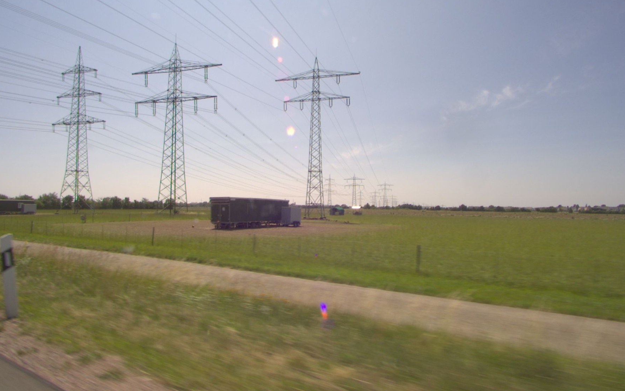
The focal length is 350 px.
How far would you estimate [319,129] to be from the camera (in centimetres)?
7088

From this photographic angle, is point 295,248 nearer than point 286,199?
Yes

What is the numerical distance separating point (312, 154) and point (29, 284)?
221ft

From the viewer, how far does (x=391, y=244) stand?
2243cm

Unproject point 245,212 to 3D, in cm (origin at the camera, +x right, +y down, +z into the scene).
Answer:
(-786, 188, 4012)

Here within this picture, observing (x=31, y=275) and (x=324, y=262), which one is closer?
(x=31, y=275)

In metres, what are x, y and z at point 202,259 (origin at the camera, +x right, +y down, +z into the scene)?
(-4.81, 2.68, 14.99)

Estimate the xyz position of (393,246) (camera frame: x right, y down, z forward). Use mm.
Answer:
(4901, 2960, 21173)

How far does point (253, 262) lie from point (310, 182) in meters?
58.5

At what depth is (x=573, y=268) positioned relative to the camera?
1333 cm

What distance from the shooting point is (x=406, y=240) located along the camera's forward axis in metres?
25.7

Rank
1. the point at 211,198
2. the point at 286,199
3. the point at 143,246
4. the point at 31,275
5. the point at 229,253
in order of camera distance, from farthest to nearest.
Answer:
the point at 286,199
the point at 211,198
the point at 143,246
the point at 229,253
the point at 31,275

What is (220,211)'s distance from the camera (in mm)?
38608

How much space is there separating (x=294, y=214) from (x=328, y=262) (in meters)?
30.7

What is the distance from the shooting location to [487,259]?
678 inches

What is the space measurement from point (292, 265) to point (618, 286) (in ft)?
35.7

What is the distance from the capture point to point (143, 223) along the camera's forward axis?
1734 inches

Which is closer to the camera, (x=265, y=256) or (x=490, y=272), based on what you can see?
(x=490, y=272)

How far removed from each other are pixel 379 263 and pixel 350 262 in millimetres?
1271

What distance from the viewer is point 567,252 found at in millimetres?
17380

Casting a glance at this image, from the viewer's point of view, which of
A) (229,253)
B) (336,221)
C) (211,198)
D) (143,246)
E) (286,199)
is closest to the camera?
(229,253)

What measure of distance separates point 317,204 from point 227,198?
3387 cm

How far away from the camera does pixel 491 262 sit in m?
15.4
